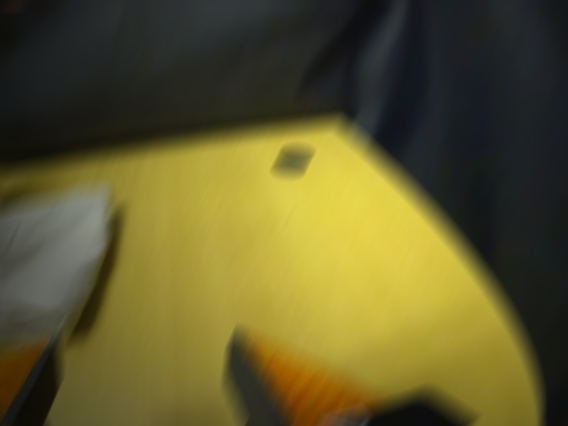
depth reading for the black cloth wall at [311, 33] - 56.2 cm.
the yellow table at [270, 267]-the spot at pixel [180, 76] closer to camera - The yellow table at [270, 267].
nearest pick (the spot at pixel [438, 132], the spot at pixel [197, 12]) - The spot at pixel [197, 12].
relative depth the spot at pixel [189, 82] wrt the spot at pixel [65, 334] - 29.0 cm.
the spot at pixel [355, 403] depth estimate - 10.2 cm.
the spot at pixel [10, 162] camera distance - 52.0 cm.
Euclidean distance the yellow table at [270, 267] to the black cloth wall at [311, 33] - 46.3 cm.
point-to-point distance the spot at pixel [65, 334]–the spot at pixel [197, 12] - 53.8 cm.
